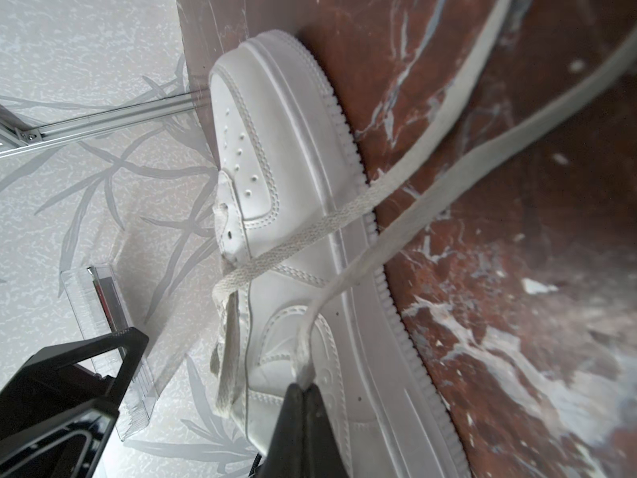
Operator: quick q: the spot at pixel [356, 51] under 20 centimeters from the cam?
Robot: Yep
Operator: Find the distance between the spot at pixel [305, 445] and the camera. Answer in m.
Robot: Approx. 0.068 meters
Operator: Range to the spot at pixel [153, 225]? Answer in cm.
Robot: Approx. 67.5 centimeters
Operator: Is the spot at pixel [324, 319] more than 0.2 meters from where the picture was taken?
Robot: Nope
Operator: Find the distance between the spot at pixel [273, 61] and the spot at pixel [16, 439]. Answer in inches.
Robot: Approx. 8.2 inches
